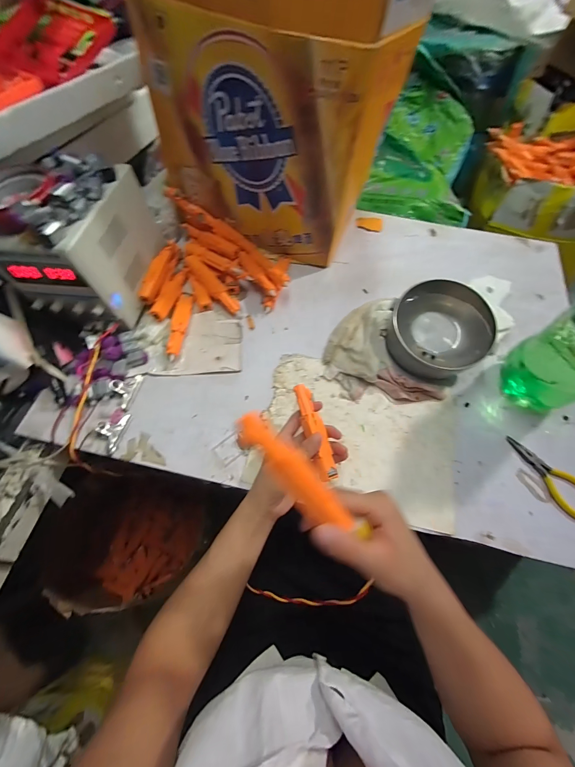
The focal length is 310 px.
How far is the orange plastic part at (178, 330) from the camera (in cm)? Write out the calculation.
Endpoints: (187, 293), (171, 359)
True span: about 10.7 cm
Span in pixels = sqrt((187 - 171)^2 + (359 - 293)^2) = 68 px
Depth = focal length * true span / span in pixels = 310 * 10.7 / 68 = 48.8 cm
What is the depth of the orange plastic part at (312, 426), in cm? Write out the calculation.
Endpoints: (296, 385), (334, 478)
True span: about 12.3 cm
Span in pixels = sqrt((334 - 296)^2 + (478 - 385)^2) = 100 px
Depth = focal length * true span / span in pixels = 310 * 12.3 / 100 = 38.1 cm
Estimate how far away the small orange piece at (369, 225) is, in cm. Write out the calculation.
Endpoints: (355, 223), (382, 225)
True span: about 5.6 cm
Span in pixels = sqrt((382 - 355)^2 + (225 - 223)^2) = 27 px
Depth = focal length * true span / span in pixels = 310 * 5.6 / 27 = 64.3 cm
